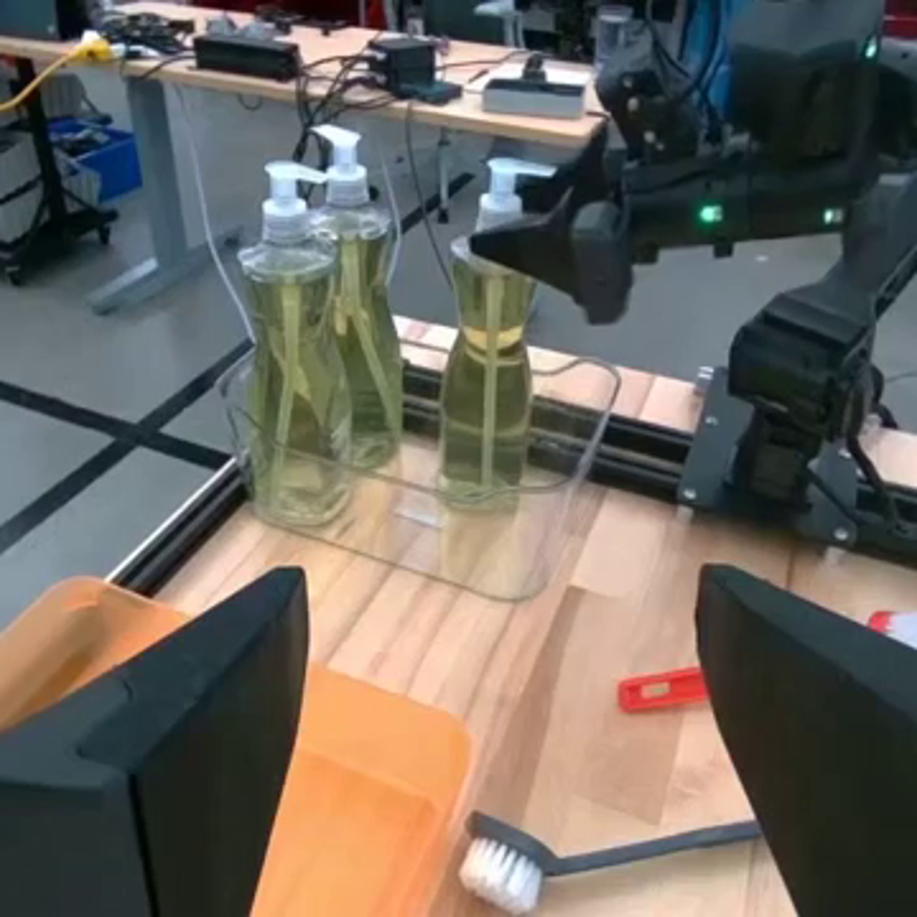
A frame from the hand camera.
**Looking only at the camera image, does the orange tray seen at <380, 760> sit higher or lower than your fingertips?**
lower

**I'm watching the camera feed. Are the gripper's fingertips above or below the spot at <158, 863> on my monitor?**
above

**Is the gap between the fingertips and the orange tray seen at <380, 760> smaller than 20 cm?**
no

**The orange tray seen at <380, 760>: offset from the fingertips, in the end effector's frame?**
4.0 cm to the left / 24.0 cm down / 26.0 cm forward

